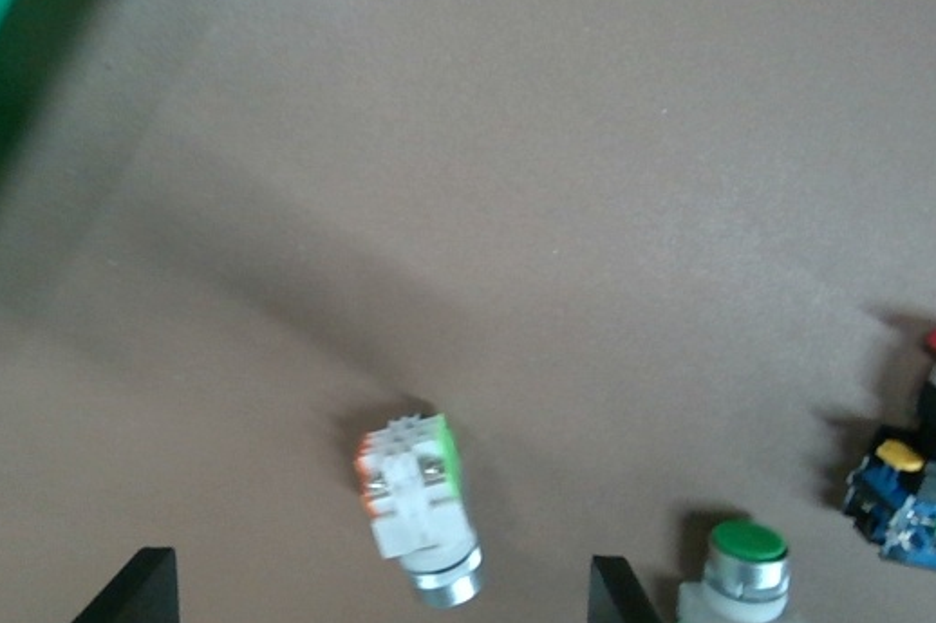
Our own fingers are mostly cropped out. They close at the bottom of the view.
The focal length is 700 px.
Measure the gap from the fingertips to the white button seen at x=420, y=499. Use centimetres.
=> 6.0 cm
